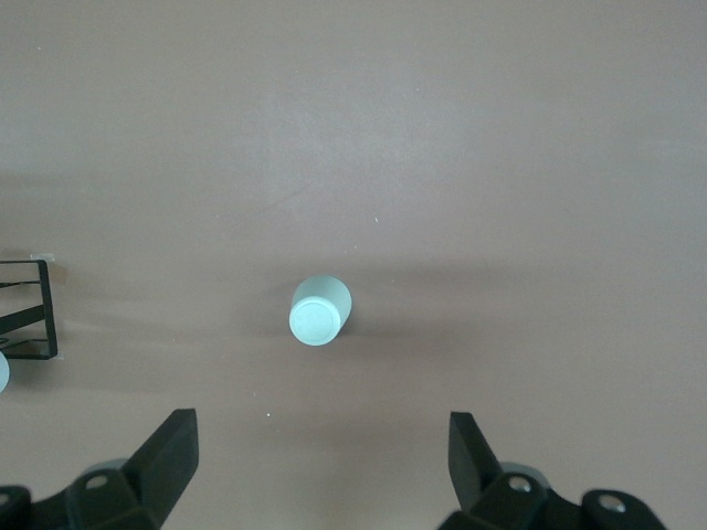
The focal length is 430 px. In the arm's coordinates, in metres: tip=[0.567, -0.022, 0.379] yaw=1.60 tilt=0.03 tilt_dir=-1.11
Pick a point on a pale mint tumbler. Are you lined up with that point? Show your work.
Pale mint tumbler: at (320, 311)
Going straight down, the gripper lands at: (353, 274)
Error right in the picture ~ -0.034 m
Error up in the picture ~ -0.027 m
Picture right, in the arm's axes = (cos(yaw), sin(yaw)) = (cos(1.60), sin(1.60)) = (-0.029, 1.000)
Picture up, in the arm's axes = (-sin(yaw), cos(yaw)) = (-1.000, -0.029)
Move = error right * picture right + error up * picture up = -0.034 * (-0.029, 1.000) + (-0.027) * (-1.000, -0.029) = (0.028, -0.033) m
Goal = tip + move = (0.567, -0.022) + (0.028, -0.033) = (0.595, -0.055) m
Length of the move = sqrt(0.028**2 + (-0.033)**2) = 0.043 m
Lined up (within 0.02 m)? 0.043 >= 0.02, so no
